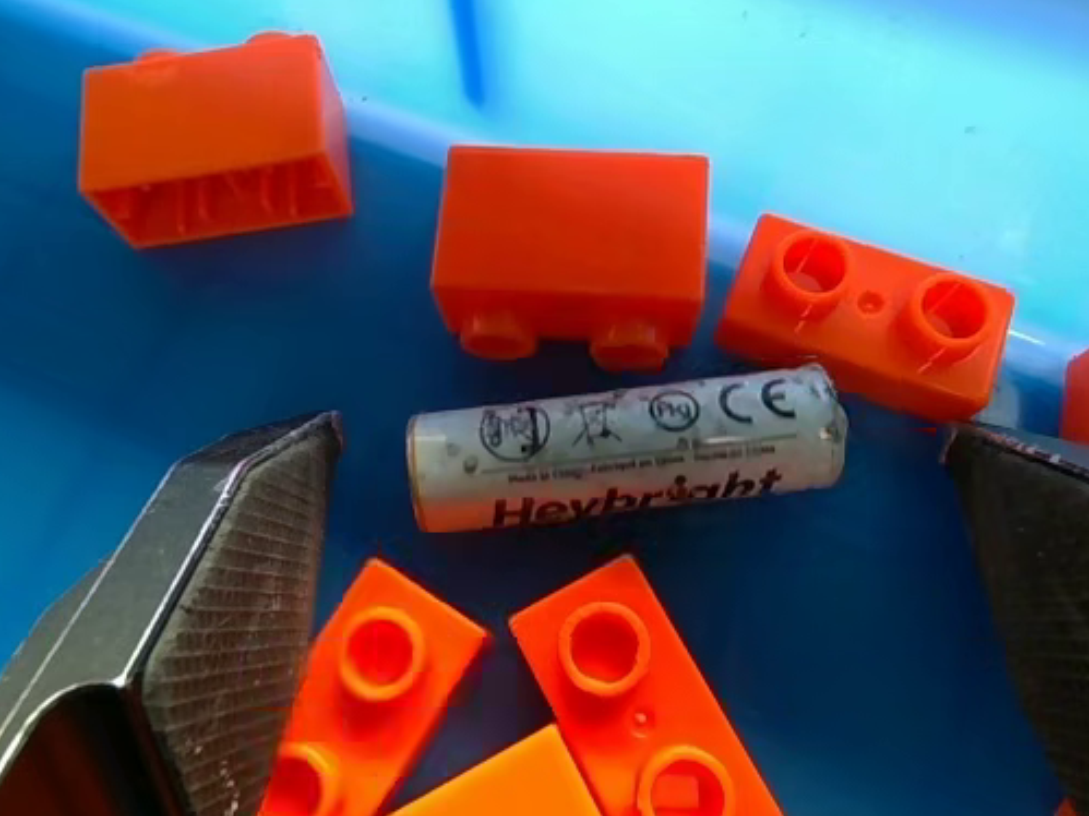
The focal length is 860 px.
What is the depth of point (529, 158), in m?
0.106
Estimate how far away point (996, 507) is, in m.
0.088
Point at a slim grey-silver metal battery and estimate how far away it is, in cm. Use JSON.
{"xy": [627, 446], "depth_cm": 10.0}
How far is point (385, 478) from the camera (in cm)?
11.3
